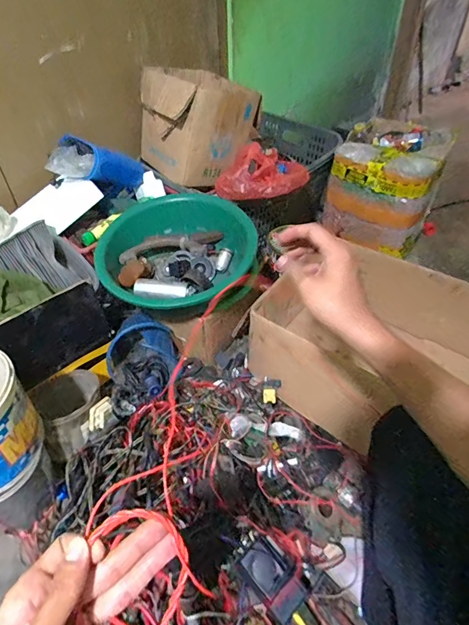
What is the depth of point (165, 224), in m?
0.892
